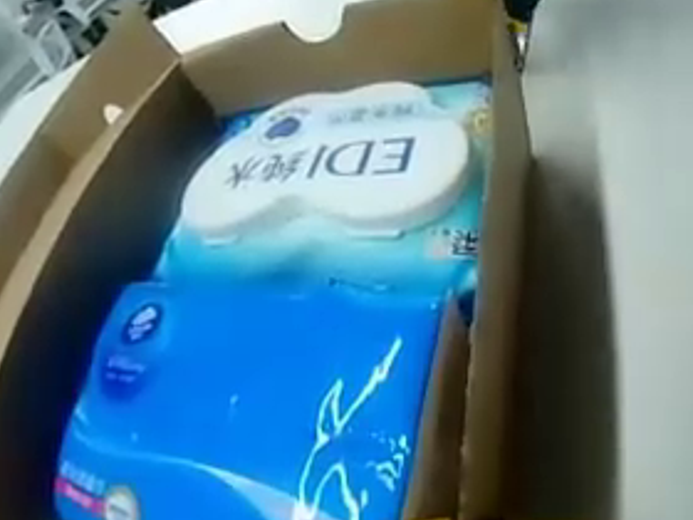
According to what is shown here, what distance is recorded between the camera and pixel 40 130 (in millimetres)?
313

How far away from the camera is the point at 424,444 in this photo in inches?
4.65

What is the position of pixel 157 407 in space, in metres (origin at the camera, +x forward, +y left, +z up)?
(0.151, 0.060, -0.043)

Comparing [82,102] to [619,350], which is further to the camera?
[82,102]

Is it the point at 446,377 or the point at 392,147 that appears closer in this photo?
the point at 446,377

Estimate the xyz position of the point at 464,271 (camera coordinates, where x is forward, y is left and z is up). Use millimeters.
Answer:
(150, -34, -3)

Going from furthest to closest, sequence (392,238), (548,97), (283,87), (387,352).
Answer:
(548,97) > (283,87) > (392,238) > (387,352)

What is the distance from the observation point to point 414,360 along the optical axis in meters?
0.130

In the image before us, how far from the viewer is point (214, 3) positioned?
0.597m

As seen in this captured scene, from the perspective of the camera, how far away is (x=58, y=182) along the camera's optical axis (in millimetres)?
321

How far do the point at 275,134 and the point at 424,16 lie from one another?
0.074 m

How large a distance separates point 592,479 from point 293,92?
0.646 feet

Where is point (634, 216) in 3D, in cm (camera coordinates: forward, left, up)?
(19.3, -11.8, 2.0)

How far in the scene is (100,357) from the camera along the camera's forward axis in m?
0.176

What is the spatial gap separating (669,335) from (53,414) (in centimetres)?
22.6

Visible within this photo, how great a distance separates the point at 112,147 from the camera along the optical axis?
20.4cm

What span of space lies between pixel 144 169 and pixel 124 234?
0.030m

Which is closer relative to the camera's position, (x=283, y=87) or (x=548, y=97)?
(x=283, y=87)

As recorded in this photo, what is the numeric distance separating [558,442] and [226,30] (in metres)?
0.500

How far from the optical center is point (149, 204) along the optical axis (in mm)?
216

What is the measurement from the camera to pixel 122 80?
260 millimetres

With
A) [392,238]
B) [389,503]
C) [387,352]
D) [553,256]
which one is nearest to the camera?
[389,503]

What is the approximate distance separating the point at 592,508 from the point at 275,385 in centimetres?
10.5
